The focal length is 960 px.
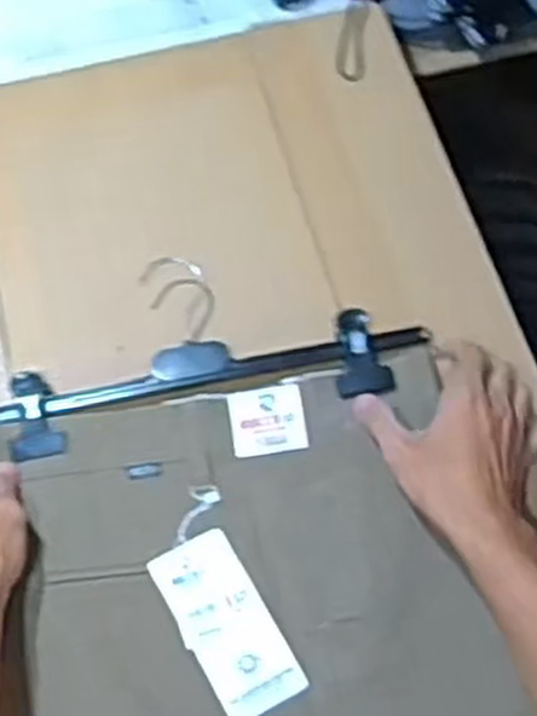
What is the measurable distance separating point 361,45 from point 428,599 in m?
0.50

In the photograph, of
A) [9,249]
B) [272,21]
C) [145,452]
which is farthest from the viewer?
[272,21]

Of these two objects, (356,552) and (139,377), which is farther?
(139,377)

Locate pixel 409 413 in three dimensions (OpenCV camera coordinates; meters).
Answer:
(0.100, 0.040, 0.681)

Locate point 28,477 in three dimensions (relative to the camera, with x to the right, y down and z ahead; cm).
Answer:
(-16.9, 8.4, 67.1)

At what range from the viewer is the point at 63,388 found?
2.329 ft

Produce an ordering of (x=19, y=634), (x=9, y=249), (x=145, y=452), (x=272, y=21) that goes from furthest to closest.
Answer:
(x=272, y=21) > (x=9, y=249) > (x=145, y=452) > (x=19, y=634)

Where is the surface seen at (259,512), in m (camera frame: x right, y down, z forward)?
(-0.006, 0.106, 0.648)

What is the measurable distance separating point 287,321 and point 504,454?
0.20 m

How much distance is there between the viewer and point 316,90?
0.86 meters

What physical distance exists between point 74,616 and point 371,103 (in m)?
0.49

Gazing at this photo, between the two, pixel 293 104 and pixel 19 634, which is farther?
pixel 293 104

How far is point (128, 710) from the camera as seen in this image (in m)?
0.57

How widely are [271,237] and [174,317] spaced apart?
104 mm

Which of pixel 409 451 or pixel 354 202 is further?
pixel 354 202

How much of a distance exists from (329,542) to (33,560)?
0.655 ft

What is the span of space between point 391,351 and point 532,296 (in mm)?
363

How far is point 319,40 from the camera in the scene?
0.89m

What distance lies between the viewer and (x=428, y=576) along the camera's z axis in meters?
0.62

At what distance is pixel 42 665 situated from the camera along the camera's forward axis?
589mm

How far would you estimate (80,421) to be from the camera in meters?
0.69

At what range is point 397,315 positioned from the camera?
0.74m

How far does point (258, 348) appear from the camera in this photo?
712 millimetres
